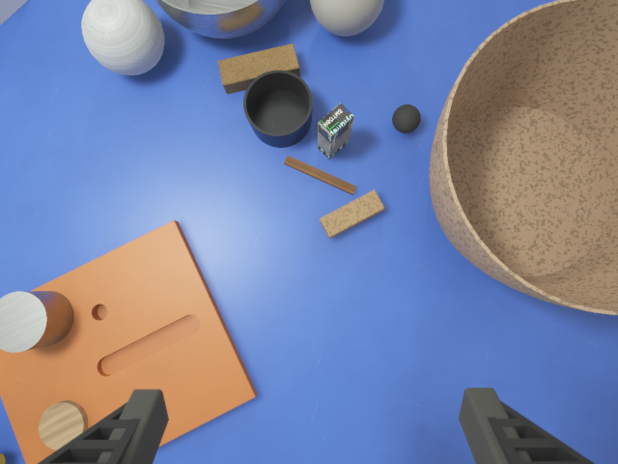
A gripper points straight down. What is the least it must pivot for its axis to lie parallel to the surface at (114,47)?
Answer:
39 degrees
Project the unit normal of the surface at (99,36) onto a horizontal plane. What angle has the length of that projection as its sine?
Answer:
37 degrees
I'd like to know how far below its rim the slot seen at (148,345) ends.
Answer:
0.6 cm
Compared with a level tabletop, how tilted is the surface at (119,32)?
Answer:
35 degrees
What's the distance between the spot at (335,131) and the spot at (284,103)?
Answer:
8.8 cm
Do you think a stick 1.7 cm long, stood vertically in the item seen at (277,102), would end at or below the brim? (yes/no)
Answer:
yes
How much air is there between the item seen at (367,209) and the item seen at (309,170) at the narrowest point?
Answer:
0.6 cm
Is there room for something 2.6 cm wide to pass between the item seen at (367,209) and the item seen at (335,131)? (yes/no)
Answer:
yes
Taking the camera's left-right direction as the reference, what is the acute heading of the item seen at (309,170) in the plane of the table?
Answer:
25 degrees
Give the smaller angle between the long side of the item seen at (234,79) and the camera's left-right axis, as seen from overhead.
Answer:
13 degrees
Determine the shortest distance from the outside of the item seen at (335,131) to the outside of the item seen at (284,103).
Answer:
1.5 cm
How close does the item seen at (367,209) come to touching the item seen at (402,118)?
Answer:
5.9 cm
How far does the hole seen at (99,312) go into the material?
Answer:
1.0 cm
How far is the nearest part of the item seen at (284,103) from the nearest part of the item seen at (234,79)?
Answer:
0.6 cm
